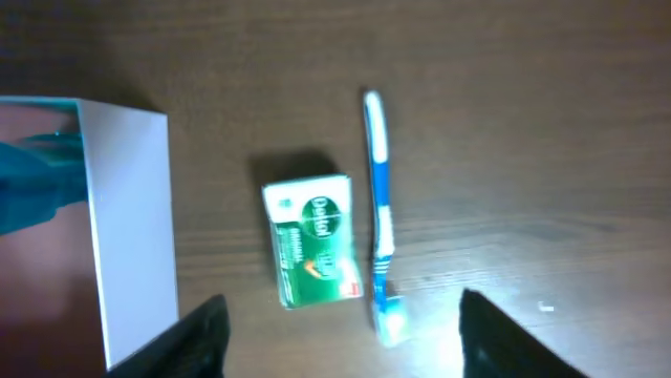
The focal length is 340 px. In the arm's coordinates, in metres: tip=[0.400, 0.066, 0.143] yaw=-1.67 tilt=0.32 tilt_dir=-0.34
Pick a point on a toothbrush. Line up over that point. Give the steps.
Toothbrush: at (390, 315)
Where the gripper would land: (317, 216)
Gap right in the image: about 0.056 m
Gap up in the image: about -0.082 m
Image right, in the arm's axes = (cos(yaw), sin(yaw)) = (cos(-1.67), sin(-1.67)) = (-0.099, -0.995)
Image up, in the arm's axes = (-sin(yaw), cos(yaw)) = (0.995, -0.099)
Move = gap right * image right + gap up * image up = 0.056 * (-0.099, -0.995) + (-0.082) * (0.995, -0.099) = (-0.087, -0.048) m
Goal = tip + move = (0.400, 0.066) + (-0.087, -0.048) = (0.313, 0.018) m
Length of the move = sqrt((-0.087)^2 + (-0.048)^2) = 0.099 m
Lined up before the move (within 0.02 m)? 0.099 >= 0.02, so no
